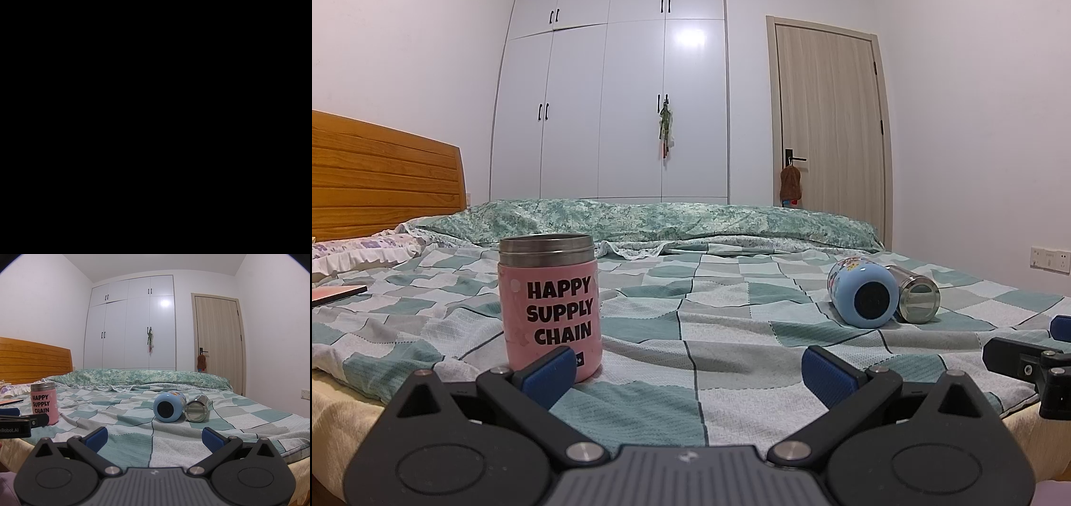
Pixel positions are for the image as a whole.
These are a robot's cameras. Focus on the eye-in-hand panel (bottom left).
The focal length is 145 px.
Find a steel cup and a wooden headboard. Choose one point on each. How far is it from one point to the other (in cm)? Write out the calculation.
Steel cup: at (197, 410), depth ≈ 37.1 cm
Wooden headboard: at (34, 362), depth ≈ 125.6 cm
Gap across the image ≈ 164.5 cm
Depth gap = 125.6 - 37.1 = 88.5 cm
Distance = √(gap across the image² + depth gap²) = √(164.5² + 88.5²) = 186.8 cm
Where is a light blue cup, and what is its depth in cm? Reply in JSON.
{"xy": [169, 407], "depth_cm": 37.4}
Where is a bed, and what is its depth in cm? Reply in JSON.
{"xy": [252, 421], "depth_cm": 31.2}
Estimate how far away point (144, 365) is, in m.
2.35
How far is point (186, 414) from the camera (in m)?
0.38
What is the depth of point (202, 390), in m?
1.02
